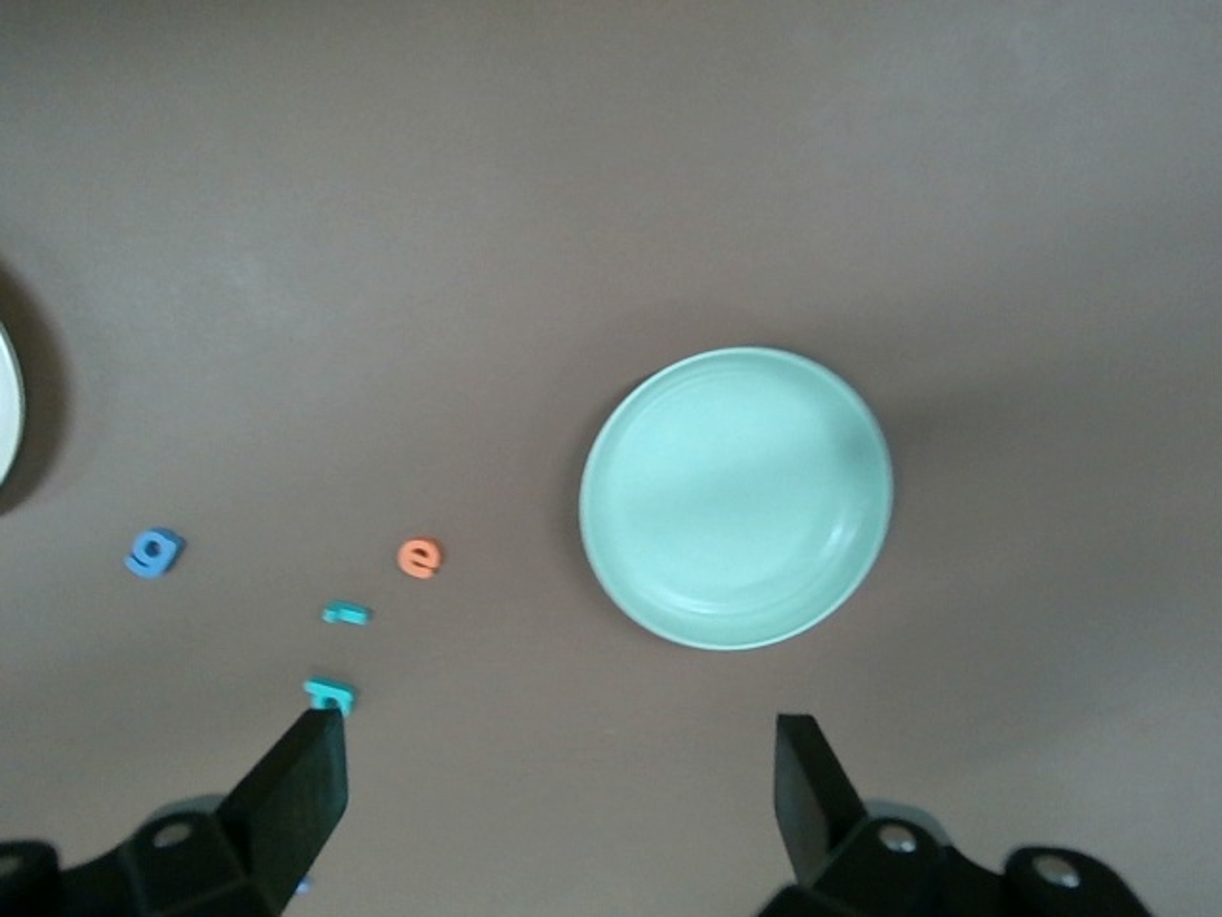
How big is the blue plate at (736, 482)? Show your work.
Real size ≈ 19.9 cm
Opposite edges: (581, 498), (890, 498)
Apparent size = 890 − 581 = 309 px
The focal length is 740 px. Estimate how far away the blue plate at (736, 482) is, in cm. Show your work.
Depth = focal length × real size / apparent size = 740 × 19.9 / 309 = 47.7 cm
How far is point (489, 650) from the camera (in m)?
0.509
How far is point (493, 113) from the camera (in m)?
0.433
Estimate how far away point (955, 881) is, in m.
0.100
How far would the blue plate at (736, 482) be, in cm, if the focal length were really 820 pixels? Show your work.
Depth = focal length × real size / apparent size = 820 × 19.9 / 309 = 52.8 cm
